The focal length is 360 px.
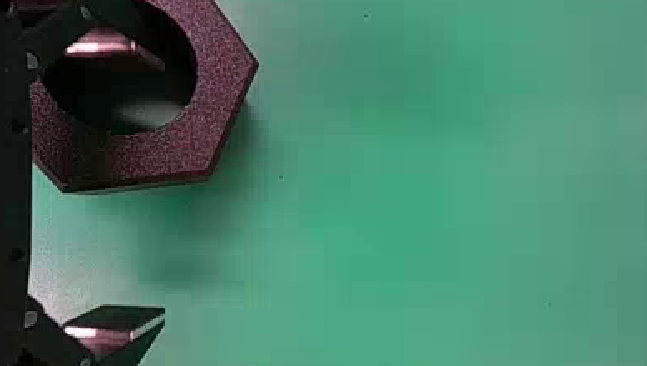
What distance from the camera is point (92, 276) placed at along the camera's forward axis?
0.696 feet

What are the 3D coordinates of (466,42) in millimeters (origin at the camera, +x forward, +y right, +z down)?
(264, 106, -104)

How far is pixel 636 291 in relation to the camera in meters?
0.307

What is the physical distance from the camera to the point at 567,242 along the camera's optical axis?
28.6 cm

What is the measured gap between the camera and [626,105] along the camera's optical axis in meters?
0.310

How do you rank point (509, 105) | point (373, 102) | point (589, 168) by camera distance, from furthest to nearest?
point (589, 168)
point (509, 105)
point (373, 102)

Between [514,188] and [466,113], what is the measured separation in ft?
0.231

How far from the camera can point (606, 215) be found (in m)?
0.299

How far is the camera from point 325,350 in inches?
9.50

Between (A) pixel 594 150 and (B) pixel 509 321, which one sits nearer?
(B) pixel 509 321

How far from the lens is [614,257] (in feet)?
0.987

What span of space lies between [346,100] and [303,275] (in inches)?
4.74

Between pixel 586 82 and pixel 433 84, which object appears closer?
pixel 433 84

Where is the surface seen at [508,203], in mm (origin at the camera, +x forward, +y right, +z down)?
(271, 142, 16)

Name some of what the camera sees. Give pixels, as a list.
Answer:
- hexagonal nut [217, 84]

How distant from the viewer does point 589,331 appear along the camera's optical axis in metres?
0.291

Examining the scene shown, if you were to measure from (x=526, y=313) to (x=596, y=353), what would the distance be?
83mm

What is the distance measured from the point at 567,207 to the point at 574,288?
0.224 feet
